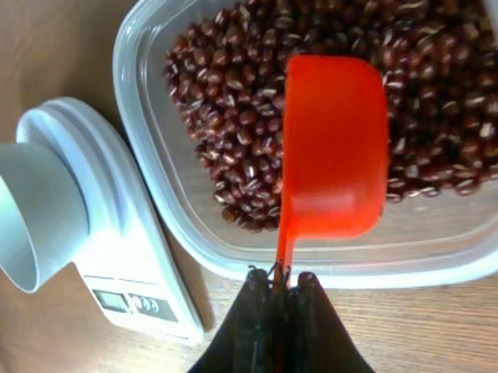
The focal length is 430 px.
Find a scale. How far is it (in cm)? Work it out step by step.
Position in the image: (123, 261)
Edge pixels: (52, 99), (161, 336)
Size in pixels = sqrt((161 - 52)**2 + (336 - 99)**2) = 261 px
True size ~ 22.0 cm
Distance = focal length * true size / size in pixels = 430 * 22.0 / 261 = 36.2 cm
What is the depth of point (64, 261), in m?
0.32
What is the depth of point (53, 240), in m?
0.30
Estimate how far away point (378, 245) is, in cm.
13.6
